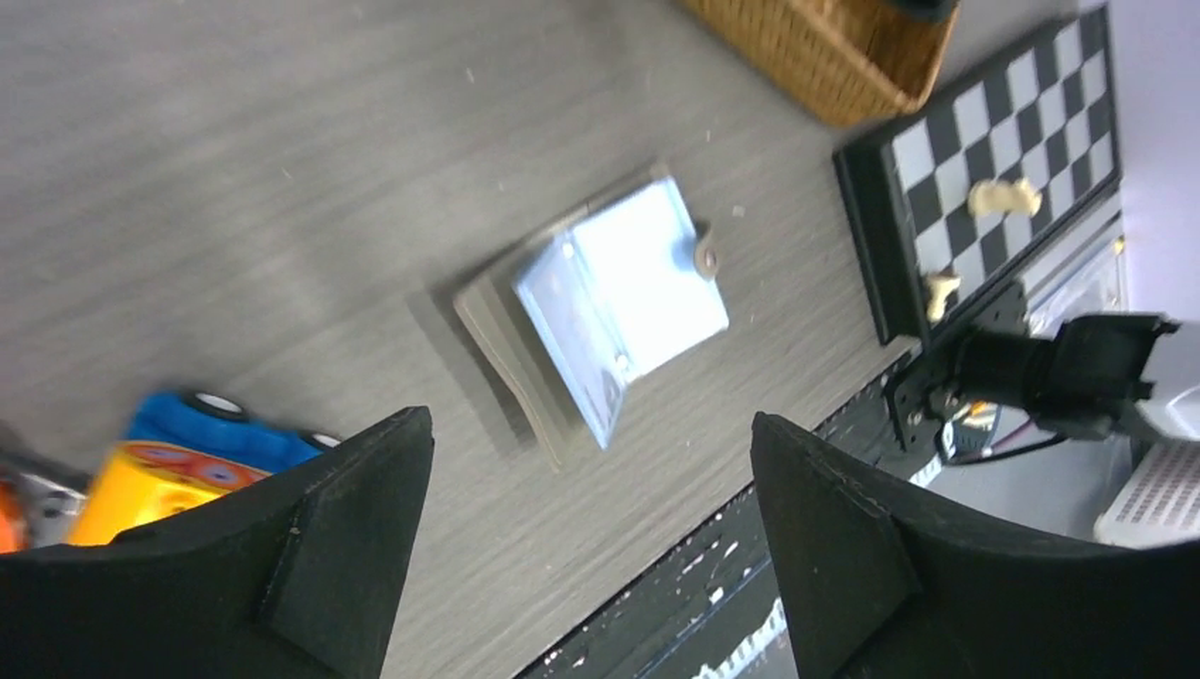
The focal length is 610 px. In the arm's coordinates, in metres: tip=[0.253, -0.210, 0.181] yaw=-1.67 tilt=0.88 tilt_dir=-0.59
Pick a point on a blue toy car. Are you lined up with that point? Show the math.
Blue toy car: at (197, 420)
Spot straight below the gripper: (414, 339)
Gap right in the image ≈ -0.090 m
Gap up in the image ≈ -0.022 m
Image right, in the arm's axes = (cos(yaw), sin(yaw)) = (cos(-1.67), sin(-1.67)) = (-0.099, -0.995)
Image up, in the arm's axes = (-sin(yaw), cos(yaw)) = (0.995, -0.099)
Move = gap right · image right + gap up · image up = -0.090 · (-0.099, -0.995) + (-0.022) · (0.995, -0.099) = (-0.013, 0.092) m
Target = tip + move = (0.253, -0.210) + (-0.013, 0.092) = (0.240, -0.118) m
Distance to move = √((-0.013)² + 0.092²) = 0.093 m
Lined up (within 0.02 m)? 0.093 ≥ 0.02, so no
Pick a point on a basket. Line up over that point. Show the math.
Basket: at (848, 55)
Spot straight below the gripper: (414, 339)
Gap right in the image ≈ 0.224 m
Gap up in the image ≈ 0.151 m
Image right, in the arm's axes = (cos(yaw), sin(yaw)) = (cos(-1.67), sin(-1.67)) = (-0.099, -0.995)
Image up, in the arm's axes = (-sin(yaw), cos(yaw)) = (0.995, -0.099)
Move = gap right · image right + gap up · image up = 0.224 · (-0.099, -0.995) + 0.151 · (0.995, -0.099) = (0.128, -0.238) m
Target = tip + move = (0.253, -0.210) + (0.128, -0.238) = (0.381, -0.448) m
Distance to move = √(0.128² + (-0.238)²) = 0.270 m
Lined up before the move (within 0.02 m)? 0.270 ≥ 0.02, so no
